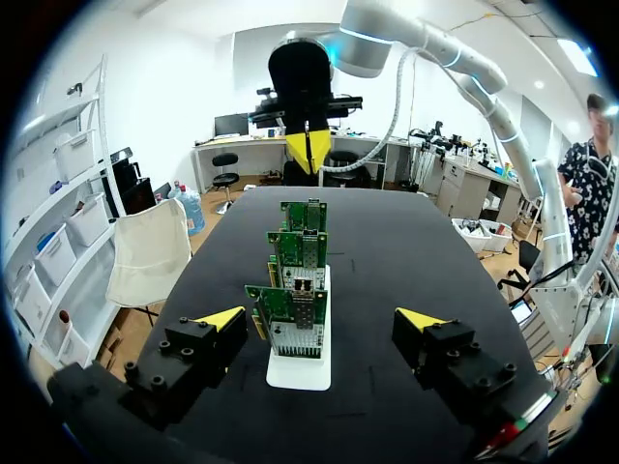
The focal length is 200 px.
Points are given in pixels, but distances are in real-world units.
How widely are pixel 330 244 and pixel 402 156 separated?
2.719 m

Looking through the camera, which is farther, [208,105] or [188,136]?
[208,105]

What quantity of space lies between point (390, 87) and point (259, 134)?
2017 millimetres

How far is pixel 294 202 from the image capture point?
273 millimetres

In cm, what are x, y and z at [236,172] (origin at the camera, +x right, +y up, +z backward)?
(-133.3, 103.7, -299.1)

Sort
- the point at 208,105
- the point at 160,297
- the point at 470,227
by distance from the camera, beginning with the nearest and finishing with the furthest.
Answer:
the point at 160,297 → the point at 470,227 → the point at 208,105

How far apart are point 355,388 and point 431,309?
18.9cm

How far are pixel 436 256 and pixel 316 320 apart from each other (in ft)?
1.225

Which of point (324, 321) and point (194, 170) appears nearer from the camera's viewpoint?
point (324, 321)

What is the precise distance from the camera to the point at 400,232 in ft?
1.623

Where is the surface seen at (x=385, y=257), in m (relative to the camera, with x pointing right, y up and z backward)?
(0.140, -0.044, -0.413)

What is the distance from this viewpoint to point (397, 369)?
0.217 meters

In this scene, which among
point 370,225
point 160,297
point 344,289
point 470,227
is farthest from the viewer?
point 470,227

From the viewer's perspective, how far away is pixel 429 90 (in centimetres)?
209.9

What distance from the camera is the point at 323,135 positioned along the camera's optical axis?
18.0 cm

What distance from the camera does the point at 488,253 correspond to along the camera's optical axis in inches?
62.27

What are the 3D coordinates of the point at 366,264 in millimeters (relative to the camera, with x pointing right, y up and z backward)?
(94, -55, -397)

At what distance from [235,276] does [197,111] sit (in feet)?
9.726

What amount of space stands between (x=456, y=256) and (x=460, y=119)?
3216 millimetres

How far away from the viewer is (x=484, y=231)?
1562mm

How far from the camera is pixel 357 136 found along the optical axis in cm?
229.2

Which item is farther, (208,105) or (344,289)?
(208,105)

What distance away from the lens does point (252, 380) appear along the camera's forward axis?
202 millimetres
